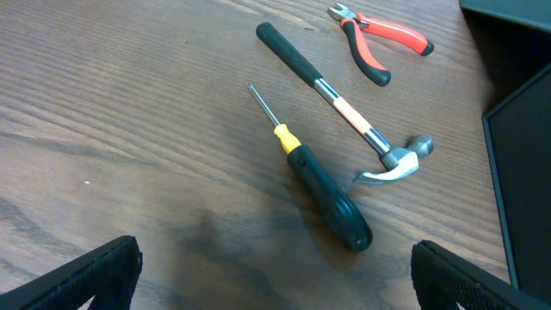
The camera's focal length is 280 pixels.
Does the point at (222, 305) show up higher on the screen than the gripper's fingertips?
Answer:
No.
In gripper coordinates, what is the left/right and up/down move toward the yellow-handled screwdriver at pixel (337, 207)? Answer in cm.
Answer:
3.8 cm to the right and 3.2 cm down.
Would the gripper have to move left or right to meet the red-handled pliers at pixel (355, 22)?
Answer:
Right.
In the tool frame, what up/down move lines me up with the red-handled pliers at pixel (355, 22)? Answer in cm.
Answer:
6.9 cm up.
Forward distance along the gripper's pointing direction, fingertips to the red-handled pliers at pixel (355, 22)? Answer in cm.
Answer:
Around 22.7 cm.
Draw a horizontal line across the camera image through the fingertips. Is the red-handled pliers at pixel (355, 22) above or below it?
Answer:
Above.
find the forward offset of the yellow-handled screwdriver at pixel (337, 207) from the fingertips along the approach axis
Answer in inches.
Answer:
Around 2.7 in.
